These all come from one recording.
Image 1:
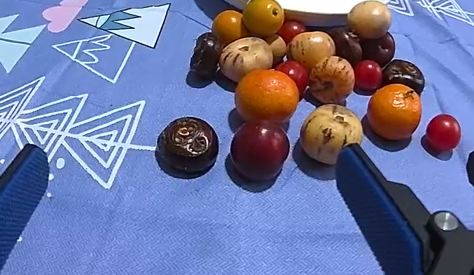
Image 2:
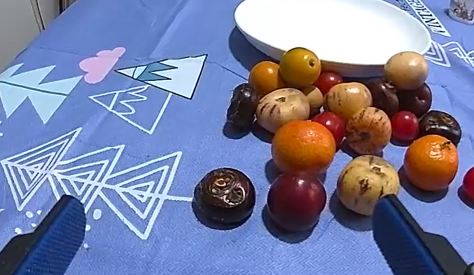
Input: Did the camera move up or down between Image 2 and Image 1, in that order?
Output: down
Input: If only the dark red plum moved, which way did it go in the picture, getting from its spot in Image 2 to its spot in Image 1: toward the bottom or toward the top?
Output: toward the top
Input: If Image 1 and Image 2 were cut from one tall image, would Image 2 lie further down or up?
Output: up
